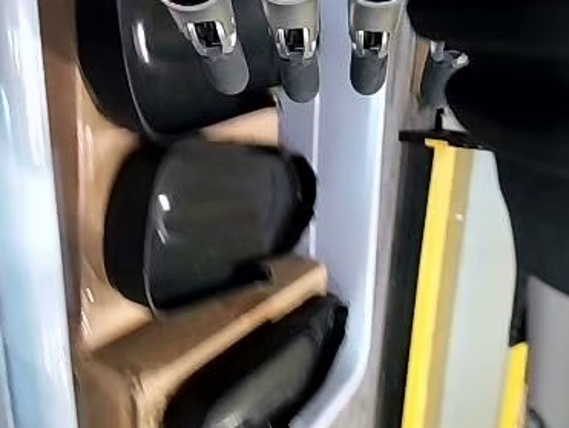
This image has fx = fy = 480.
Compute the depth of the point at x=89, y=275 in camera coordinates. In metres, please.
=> 0.34 metres.
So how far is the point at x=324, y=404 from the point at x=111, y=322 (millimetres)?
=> 272 millimetres.
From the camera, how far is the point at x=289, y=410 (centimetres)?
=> 50 centimetres.
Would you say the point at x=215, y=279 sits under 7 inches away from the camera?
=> No.
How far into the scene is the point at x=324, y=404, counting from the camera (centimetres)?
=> 53 centimetres.
